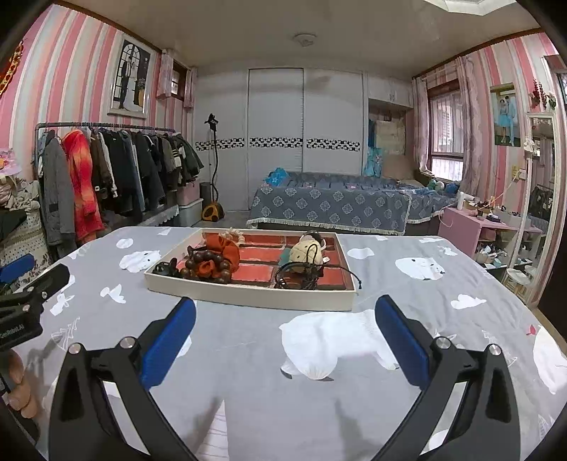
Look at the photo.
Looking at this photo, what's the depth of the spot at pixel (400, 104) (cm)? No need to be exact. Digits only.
296
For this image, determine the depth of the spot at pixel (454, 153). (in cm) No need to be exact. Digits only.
223
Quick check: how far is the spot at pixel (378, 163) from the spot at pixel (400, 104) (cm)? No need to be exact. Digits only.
123
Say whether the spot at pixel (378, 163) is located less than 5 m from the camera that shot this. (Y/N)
Y
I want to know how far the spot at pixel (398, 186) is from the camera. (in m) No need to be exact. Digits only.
2.91
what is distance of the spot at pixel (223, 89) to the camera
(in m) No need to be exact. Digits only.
3.07
